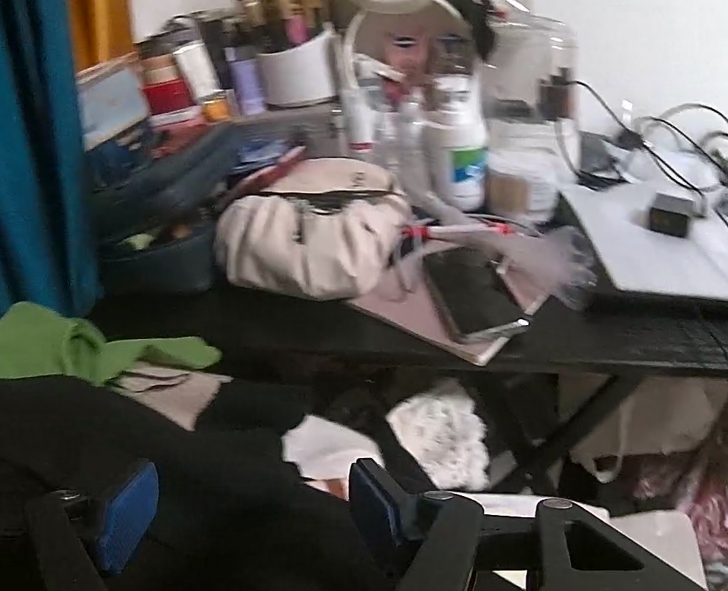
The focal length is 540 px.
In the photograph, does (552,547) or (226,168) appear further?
(226,168)

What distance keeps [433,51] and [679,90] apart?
0.551 m

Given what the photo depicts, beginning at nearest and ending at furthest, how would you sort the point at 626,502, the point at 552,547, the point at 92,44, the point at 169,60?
the point at 552,547, the point at 92,44, the point at 169,60, the point at 626,502

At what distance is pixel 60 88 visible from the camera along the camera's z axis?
50.6 cm

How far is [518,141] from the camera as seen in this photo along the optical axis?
81.6 cm

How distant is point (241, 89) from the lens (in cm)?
82.1

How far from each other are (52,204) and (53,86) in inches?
5.61

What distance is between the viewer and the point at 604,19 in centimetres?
87.3

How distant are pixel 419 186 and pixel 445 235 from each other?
0.109 metres

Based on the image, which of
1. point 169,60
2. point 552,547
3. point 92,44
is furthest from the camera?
point 169,60

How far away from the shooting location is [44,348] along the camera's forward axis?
359 millimetres

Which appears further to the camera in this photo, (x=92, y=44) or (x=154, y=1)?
(x=154, y=1)

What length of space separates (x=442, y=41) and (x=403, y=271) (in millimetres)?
433

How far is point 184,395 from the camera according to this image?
1.306 ft

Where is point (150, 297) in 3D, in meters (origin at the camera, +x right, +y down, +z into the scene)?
(-0.282, 0.001, 0.688)

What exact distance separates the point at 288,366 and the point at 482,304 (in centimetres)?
22.0

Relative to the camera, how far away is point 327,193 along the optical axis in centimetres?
63.9

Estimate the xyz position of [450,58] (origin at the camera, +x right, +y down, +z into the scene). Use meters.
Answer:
(0.153, -0.380, 0.820)

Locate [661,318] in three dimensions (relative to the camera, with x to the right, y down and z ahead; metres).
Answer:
(0.348, 0.019, 0.568)

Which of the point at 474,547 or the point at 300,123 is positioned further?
the point at 300,123

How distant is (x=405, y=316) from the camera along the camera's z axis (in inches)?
23.13

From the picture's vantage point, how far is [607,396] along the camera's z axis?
0.644m

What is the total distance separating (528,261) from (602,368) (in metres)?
0.161
